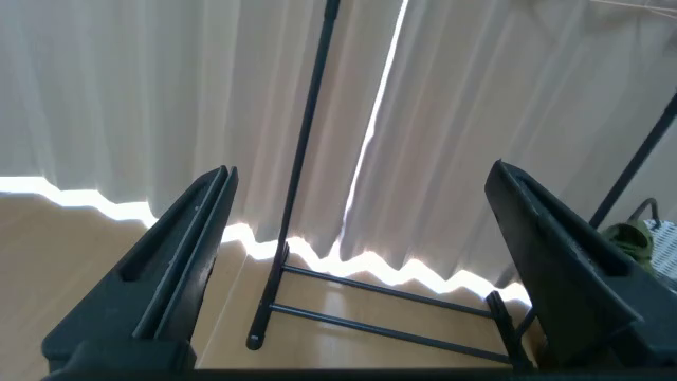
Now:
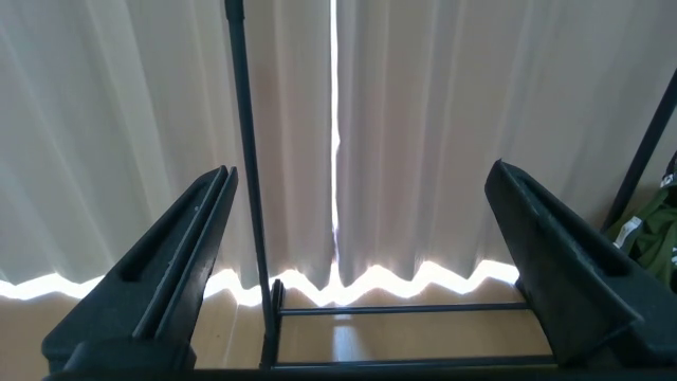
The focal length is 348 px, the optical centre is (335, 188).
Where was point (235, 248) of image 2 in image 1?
[260, 205]
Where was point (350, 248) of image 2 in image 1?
[355, 229]
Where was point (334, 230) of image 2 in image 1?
[346, 210]
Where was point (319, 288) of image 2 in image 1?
[320, 257]
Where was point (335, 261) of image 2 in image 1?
[339, 238]
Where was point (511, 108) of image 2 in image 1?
[515, 143]
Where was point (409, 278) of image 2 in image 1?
[397, 268]
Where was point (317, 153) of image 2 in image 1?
[351, 141]
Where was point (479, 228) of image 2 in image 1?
[466, 238]
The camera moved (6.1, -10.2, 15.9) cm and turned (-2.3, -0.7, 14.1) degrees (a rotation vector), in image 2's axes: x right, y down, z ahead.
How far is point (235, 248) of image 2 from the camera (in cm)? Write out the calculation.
Match in image 1: (260, 205)
Lens distortion: small
With the camera's turn undone = (260, 205) rotated by (2.3, 0.7, -14.1) degrees = (269, 208)
Disparity in y = 208 − 248 = -40 px
Pixels from centre = 208 − 188 = 20 px
Depth = (focal length × move down − pixels from centre × move ahead) ÷ disparity = (348 × (-10.2) − 20 × 15.9) ÷ (-40) = (-3549.6 − 318) ÷ (-40) = -3867.6 ÷ (-40) = 96.7 cm
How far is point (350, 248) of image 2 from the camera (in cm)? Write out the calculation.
Match in image 1: (355, 229)
Lens distortion: small
With the camera's turn undone = (355, 229) rotated by (2.3, 0.7, -14.1) degrees = (367, 208)
Disparity in y = 208 − 248 = -40 px
Pixels from centre = 208 − 188 = 20 px
Depth = (focal length × move down − pixels from centre × move ahead) ÷ disparity = (348 × (-10.2) − 20 × 15.9) ÷ (-40) = (-3549.6 − 318) ÷ (-40) = -3867.6 ÷ (-40) = 96.7 cm
